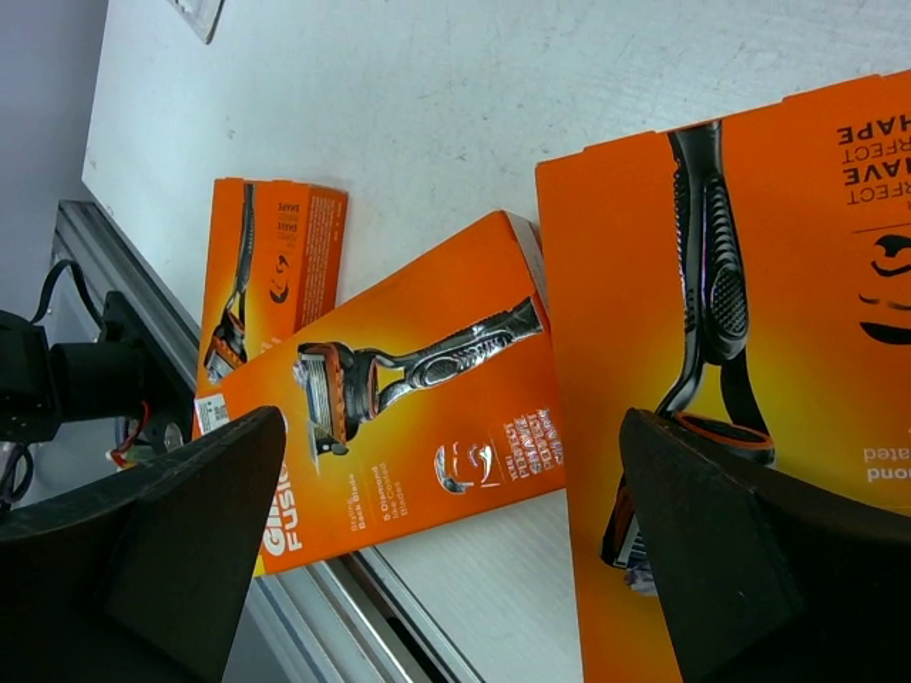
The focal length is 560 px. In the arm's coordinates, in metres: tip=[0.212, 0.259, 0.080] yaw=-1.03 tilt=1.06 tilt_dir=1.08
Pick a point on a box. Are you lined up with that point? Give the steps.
Box: pixel (276, 228)
Where the gripper would land if it went straight down: (549, 393)
Offset right in the picture ~ -0.167 m
Offset up in the picture ~ 0.075 m
Picture right, in the arm's axes = (cos(yaw), sin(yaw)) = (cos(-1.03), sin(-1.03)) = (0.515, -0.857)
Picture up, in the arm's axes = (-sin(yaw), cos(yaw)) = (0.857, 0.515)
Move = offset right * picture right + offset up * picture up = -0.167 * (0.515, -0.857) + 0.075 * (0.857, 0.515) = (-0.022, 0.182) m
New position = tip + move = (0.212, 0.259) + (-0.022, 0.182) = (0.190, 0.441) m
Length of the move = sqrt((-0.022)**2 + 0.182**2) = 0.183 m
Lined up (within 0.02 m)? 0.183 >= 0.02, so no
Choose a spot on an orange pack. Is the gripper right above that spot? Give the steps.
Orange pack: pixel (416, 394)
Where the gripper would land if it went straight down: (549, 393)
Offset right in the picture ~ -0.055 m
Offset up in the picture ~ -0.004 m
Picture right, in the arm's axes = (cos(yaw), sin(yaw)) = (cos(-1.03), sin(-1.03)) = (0.515, -0.857)
Picture up, in the arm's axes = (-sin(yaw), cos(yaw)) = (0.857, 0.515)
Move = offset right * picture right + offset up * picture up = -0.055 * (0.515, -0.857) + (-0.004) * (0.857, 0.515) = (-0.032, 0.045) m
New position = tip + move = (0.212, 0.259) + (-0.032, 0.045) = (0.180, 0.304) m
Length of the move = sqrt((-0.032)**2 + 0.045**2) = 0.055 m
Lined up (within 0.02 m)? 0.055 >= 0.02, so no
